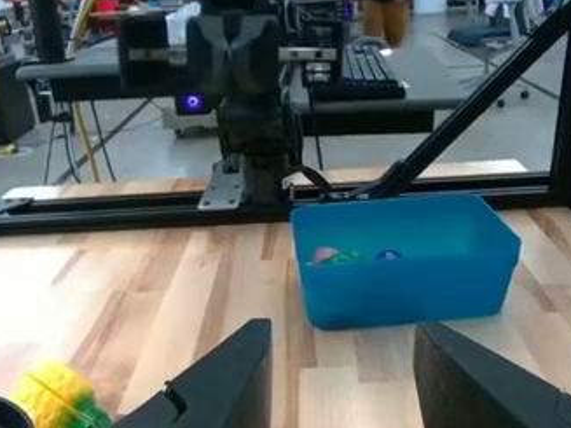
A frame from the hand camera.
the teal tupperware @ x=404, y=275 left or right of hand	Right.
forward reach from fingertips to the teal tupperware @ x=404, y=275	40.0 cm.
